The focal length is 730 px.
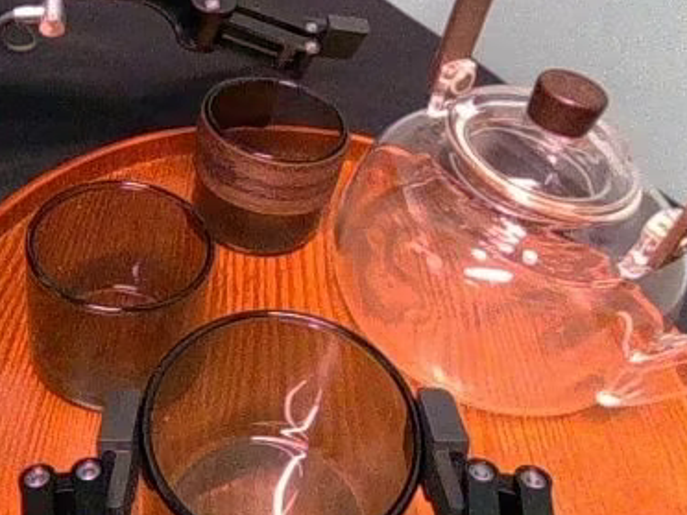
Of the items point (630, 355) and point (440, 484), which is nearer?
point (440, 484)

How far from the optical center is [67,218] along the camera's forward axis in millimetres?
274

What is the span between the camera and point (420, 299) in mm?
294

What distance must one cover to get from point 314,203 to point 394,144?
0.049 m

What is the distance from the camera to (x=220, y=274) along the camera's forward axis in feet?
1.102

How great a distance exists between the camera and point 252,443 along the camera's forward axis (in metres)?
0.208

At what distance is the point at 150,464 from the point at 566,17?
450 millimetres

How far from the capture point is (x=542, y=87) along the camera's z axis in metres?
0.278

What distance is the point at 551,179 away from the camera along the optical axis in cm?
28.3

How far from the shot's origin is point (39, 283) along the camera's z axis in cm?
23.5

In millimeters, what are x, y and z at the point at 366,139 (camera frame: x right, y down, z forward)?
(13, -68, 421)

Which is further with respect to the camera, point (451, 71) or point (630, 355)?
point (451, 71)

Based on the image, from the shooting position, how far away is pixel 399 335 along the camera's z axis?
1.000ft

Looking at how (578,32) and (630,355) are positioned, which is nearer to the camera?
(630,355)

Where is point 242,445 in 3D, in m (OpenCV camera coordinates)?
(-0.029, 0.053, 0.207)

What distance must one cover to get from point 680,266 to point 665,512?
0.308 feet

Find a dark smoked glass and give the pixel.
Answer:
(281, 431)

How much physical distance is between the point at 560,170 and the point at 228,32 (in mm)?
142
